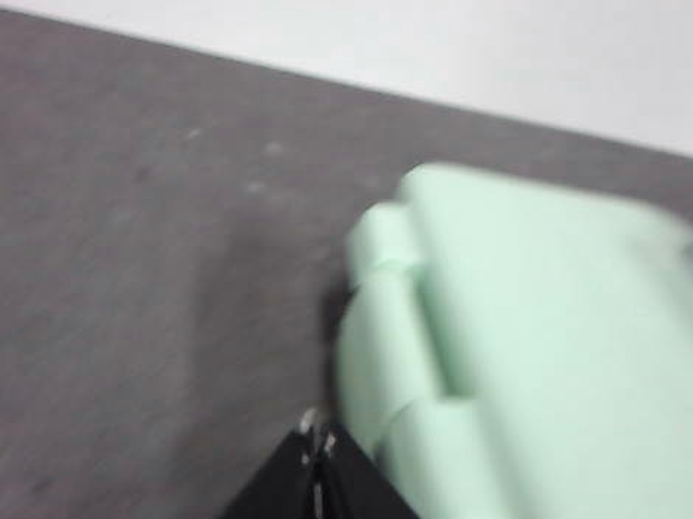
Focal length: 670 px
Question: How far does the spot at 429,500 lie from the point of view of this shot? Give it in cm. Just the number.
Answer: 19.3

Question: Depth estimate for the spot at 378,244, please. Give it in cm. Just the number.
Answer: 29.7

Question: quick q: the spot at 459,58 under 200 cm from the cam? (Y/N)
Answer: Y.

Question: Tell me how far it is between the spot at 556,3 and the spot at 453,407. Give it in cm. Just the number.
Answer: 59.5

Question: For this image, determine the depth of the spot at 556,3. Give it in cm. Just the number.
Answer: 69.6

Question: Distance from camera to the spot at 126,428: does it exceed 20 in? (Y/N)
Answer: N.

